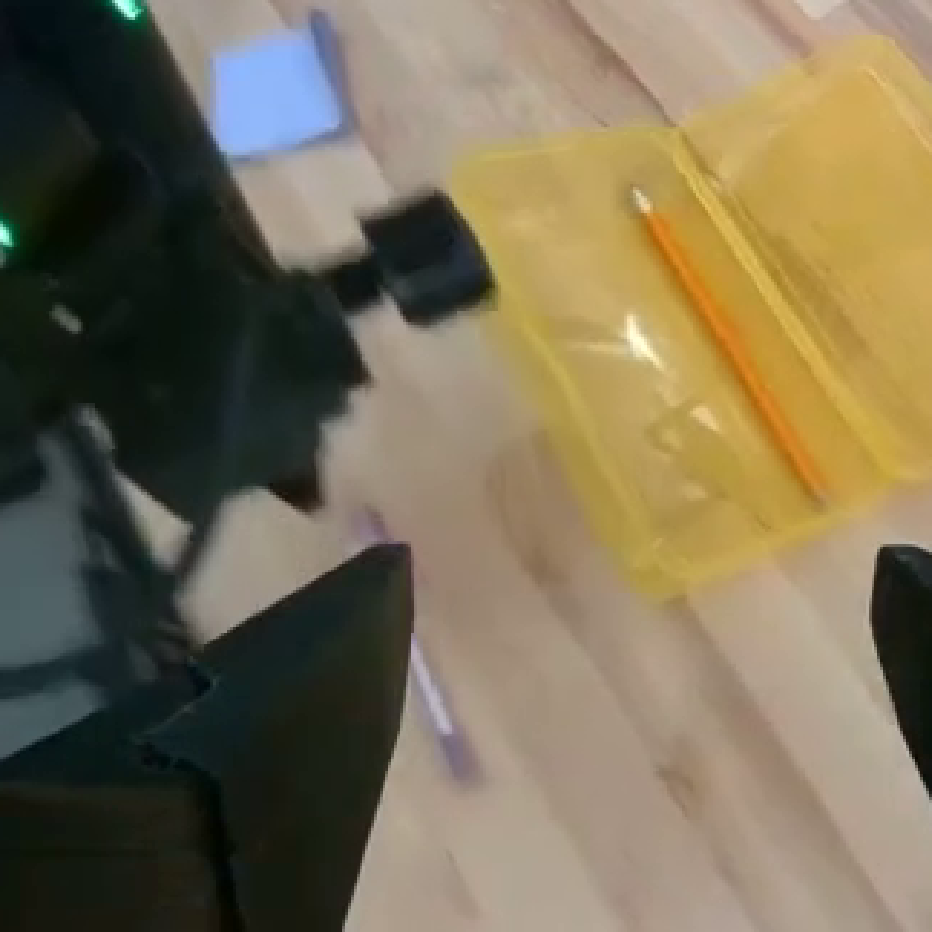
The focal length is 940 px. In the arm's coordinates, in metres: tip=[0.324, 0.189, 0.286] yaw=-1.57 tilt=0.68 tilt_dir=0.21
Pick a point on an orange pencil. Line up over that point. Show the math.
Orange pencil: at (729, 340)
Where the gripper would land: (714, 678)
Gap right in the picture ≈ 0.014 m
Gap up in the picture ≈ 0.154 m
Picture right, in the arm's axes = (cos(yaw), sin(yaw)) = (cos(-1.57), sin(-1.57)) = (0.001, -1.000)
Picture up, in the arm's axes = (-sin(yaw), cos(yaw)) = (1.000, 0.001)
Move = gap right × picture right + gap up × picture up = 0.014 × (0.001, -1.000) + 0.154 × (1.000, 0.001) = (0.154, -0.014) m
Goal = tip + move = (0.324, 0.189) + (0.154, -0.014) = (0.478, 0.175) m
Length of the move = √(0.154² + (-0.014)²) = 0.155 m
Lined up before moving (within 0.02 m)? 0.155 ≥ 0.02, so no
